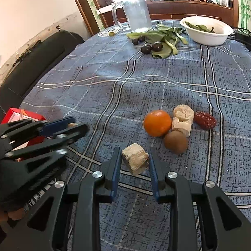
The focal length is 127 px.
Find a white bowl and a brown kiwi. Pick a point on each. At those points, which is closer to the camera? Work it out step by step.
White bowl: pixel (206, 33), depth: about 19.5 cm
Brown kiwi: pixel (175, 141), depth: about 12.2 cm
Comparison: 12.2 < 19.5
Answer: brown kiwi
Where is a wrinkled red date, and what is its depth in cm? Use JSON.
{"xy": [205, 120], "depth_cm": 13.1}
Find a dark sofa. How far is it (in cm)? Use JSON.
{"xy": [39, 56], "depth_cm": 75.5}
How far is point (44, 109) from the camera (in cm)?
24.9
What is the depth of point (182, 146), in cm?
12.0
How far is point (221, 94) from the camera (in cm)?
15.6
